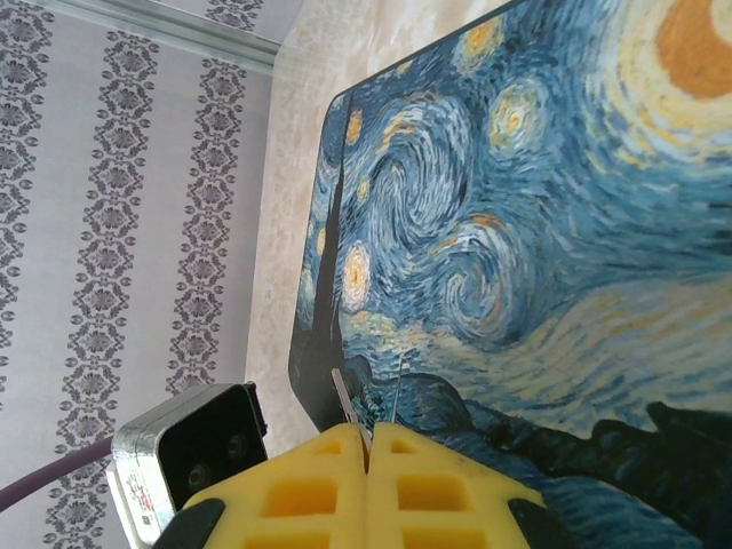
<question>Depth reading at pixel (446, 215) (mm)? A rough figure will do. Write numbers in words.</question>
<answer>one hundred three millimetres</answer>
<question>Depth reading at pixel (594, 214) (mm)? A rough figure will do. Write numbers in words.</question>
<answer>sixty-nine millimetres</answer>
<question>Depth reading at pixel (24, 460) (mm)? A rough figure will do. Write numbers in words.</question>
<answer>five hundred ninety-four millimetres</answer>
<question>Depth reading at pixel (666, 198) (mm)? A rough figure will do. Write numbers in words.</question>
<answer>sixty millimetres</answer>
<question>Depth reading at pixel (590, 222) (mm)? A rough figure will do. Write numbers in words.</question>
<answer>seventy millimetres</answer>
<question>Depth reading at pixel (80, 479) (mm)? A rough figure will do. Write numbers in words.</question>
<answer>six hundred twenty-one millimetres</answer>
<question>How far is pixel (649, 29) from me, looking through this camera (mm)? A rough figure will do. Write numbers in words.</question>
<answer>sixty-five millimetres</answer>
